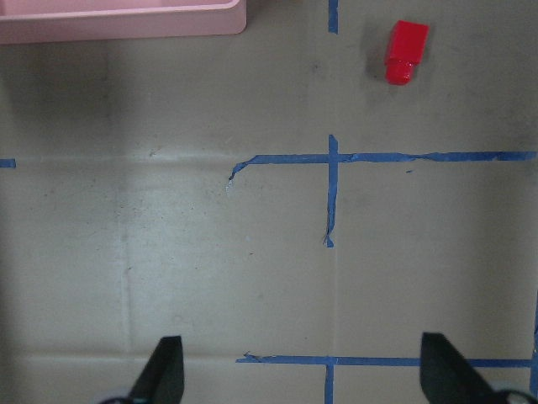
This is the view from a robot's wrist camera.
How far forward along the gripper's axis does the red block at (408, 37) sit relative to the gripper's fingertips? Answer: 25.1 cm
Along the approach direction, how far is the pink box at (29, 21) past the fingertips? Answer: 21.6 cm
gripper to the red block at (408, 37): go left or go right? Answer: right
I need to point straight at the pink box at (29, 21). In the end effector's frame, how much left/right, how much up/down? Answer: left: 23.3 cm, then up: 20.0 cm
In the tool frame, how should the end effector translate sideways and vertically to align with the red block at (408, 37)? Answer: right: 12.4 cm, then up: 19.4 cm
